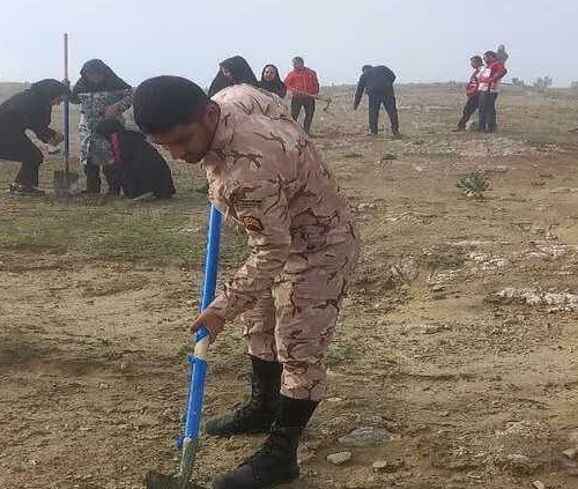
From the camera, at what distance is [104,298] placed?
5.42 m

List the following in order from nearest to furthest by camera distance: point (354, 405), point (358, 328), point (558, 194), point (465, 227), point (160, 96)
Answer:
point (160, 96)
point (354, 405)
point (358, 328)
point (465, 227)
point (558, 194)

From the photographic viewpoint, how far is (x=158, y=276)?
589cm

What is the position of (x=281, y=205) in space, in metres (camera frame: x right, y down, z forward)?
(-0.02, -0.12, 2.43)

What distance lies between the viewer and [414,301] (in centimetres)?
527

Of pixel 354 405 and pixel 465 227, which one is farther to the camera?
pixel 465 227

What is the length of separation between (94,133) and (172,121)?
6543 millimetres

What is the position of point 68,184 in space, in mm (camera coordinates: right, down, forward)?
(-2497, -681, 9247)

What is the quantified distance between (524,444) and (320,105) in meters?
19.8

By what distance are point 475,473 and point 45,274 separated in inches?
154

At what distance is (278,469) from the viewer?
9.70ft

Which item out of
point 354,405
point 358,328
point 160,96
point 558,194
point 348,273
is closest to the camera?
point 160,96

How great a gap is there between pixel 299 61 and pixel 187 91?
11.7m

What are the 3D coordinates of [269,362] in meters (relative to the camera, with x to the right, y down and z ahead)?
(-0.08, 0.48, 3.30)

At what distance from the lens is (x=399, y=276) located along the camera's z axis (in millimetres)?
5698

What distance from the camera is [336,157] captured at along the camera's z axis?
12.1 m

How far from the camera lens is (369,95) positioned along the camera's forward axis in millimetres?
14862

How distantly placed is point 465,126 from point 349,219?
12923mm

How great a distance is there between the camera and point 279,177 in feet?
8.00

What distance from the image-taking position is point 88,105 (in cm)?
862

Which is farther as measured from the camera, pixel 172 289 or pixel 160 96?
pixel 172 289

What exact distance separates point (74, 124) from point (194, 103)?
18221 mm

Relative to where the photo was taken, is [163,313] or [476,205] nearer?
[163,313]
